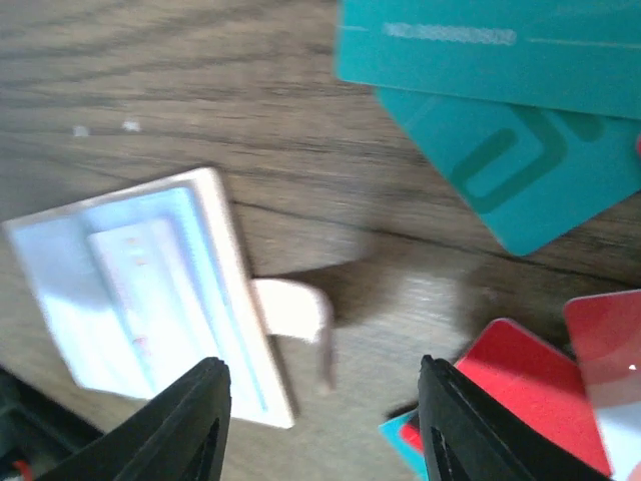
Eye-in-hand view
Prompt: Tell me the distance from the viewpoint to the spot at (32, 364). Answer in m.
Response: 0.283 m

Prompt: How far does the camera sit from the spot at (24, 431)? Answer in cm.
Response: 32.2 cm

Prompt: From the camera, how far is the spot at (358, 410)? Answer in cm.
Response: 13.7 cm

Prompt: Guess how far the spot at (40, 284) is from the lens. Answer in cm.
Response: 19.9 cm

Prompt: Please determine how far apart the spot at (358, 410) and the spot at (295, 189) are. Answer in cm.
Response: 8.0 cm

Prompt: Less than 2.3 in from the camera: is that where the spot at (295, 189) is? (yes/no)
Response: no

